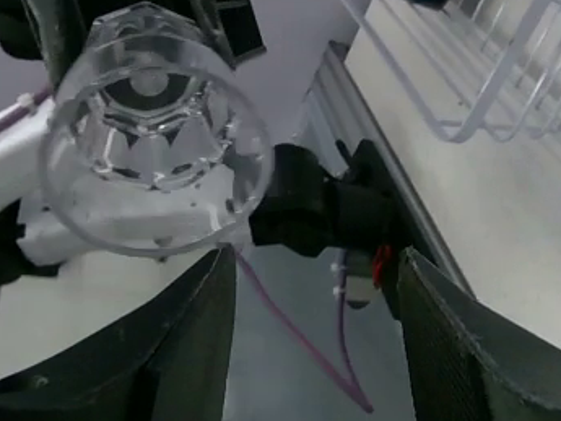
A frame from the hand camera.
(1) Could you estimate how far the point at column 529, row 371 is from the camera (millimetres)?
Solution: 76
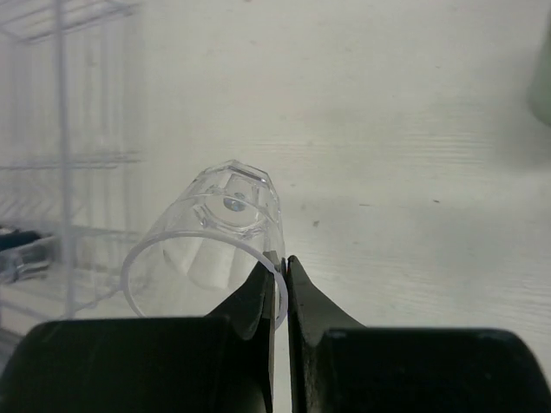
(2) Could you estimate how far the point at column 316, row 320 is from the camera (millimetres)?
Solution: 80
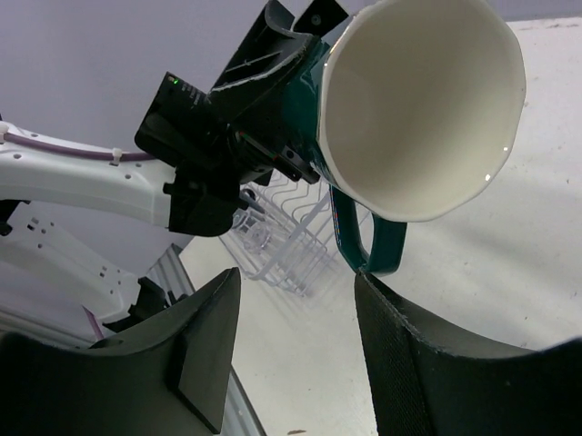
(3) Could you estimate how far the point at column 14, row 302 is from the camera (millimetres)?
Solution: 726
